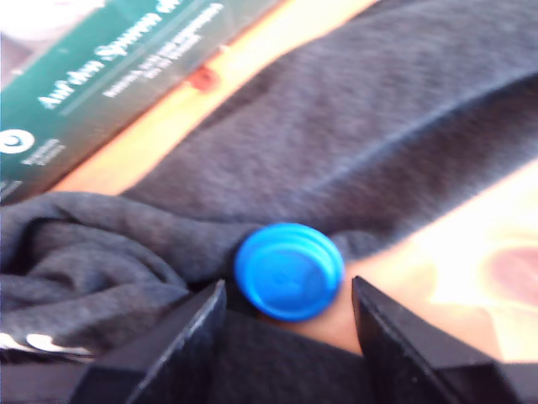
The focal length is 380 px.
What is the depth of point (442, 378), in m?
0.071
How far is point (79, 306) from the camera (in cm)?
10.7
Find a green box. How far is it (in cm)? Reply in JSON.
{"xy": [94, 82], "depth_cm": 14.2}
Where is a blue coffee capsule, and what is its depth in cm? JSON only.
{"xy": [288, 264], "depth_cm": 11.3}
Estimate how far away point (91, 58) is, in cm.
13.3
